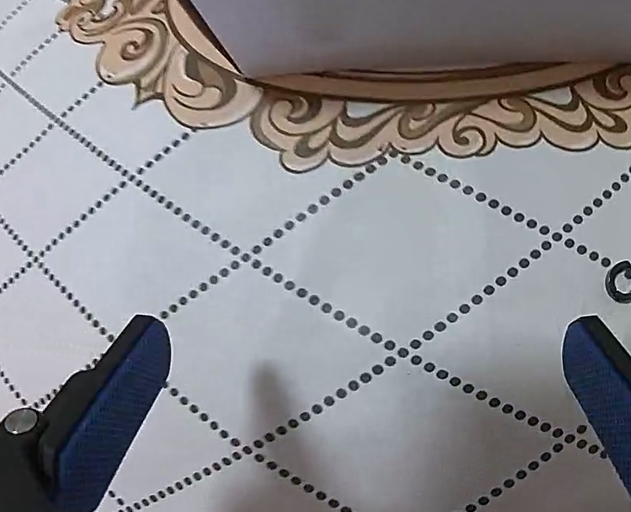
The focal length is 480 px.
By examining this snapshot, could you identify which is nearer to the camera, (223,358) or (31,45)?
(223,358)

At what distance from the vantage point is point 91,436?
0.080 m

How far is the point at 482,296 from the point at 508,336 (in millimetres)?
16

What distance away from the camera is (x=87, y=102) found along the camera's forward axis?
0.204 m

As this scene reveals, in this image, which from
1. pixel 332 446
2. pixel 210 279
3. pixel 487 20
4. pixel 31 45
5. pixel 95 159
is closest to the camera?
pixel 487 20

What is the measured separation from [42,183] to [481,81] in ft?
0.650

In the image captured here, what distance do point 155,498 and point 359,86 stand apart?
0.579 feet

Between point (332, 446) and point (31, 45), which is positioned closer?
point (332, 446)

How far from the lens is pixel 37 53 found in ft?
0.730

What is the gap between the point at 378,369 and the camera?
15.3 cm

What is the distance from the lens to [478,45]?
0.481ft

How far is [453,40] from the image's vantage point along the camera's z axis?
5.71 inches

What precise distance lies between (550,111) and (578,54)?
2.5cm

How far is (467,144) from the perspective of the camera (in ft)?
0.518

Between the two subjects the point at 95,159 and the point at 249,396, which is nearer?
the point at 249,396

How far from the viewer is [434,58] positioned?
15.7 cm

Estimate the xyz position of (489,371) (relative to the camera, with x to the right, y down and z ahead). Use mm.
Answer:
(54, 38, 144)

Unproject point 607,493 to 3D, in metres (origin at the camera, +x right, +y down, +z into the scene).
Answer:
(0.093, 0.085, 0.126)

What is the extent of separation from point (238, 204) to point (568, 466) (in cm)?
14.7

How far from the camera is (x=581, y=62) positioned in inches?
5.93

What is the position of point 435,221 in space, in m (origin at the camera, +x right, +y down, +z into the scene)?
(0.040, -0.011, 0.156)

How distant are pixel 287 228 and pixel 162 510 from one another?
0.396 ft

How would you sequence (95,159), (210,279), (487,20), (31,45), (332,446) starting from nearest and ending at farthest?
1. (487,20)
2. (332,446)
3. (210,279)
4. (95,159)
5. (31,45)
